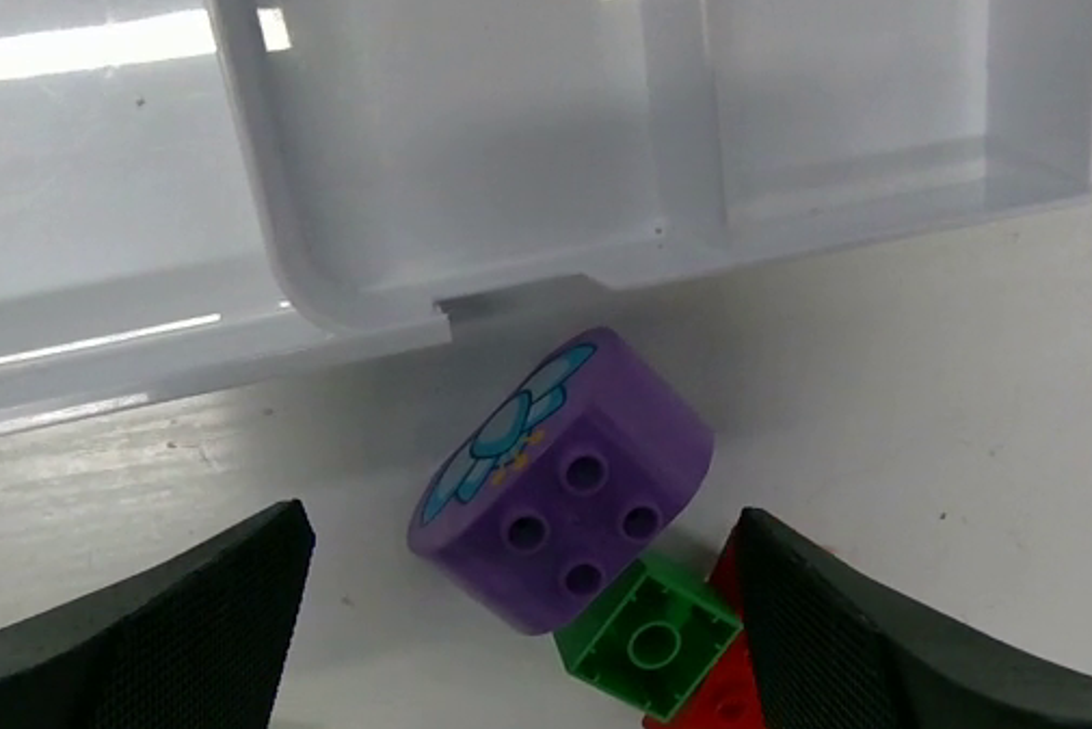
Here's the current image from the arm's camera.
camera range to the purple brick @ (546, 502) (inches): 6.4
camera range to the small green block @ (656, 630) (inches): 8.0
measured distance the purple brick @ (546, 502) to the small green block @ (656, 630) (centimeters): 6.0
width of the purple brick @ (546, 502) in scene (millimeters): 58
